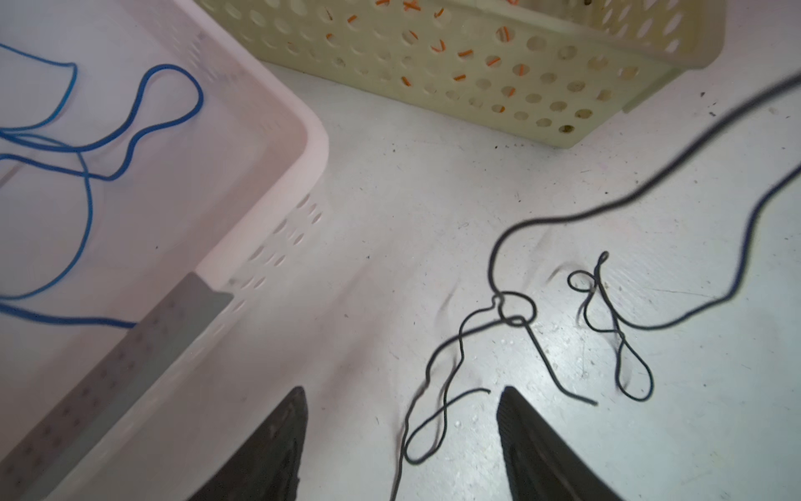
If you stood behind the camera looking the way it points, which hand would be on the side of the white basket at <212, 209>: right or left?
A) right
B) left
Answer: B) left
For a narrow frame that holds only half the photo, right or left, which half should go in so the part of the white basket at <212, 209> is excluded?
A) right
B) left
Answer: A) right
Because of the yellow basket at <532, 68>, which side of the frame is the risky lane, right or left?
A) left
B) right
Answer: B) right
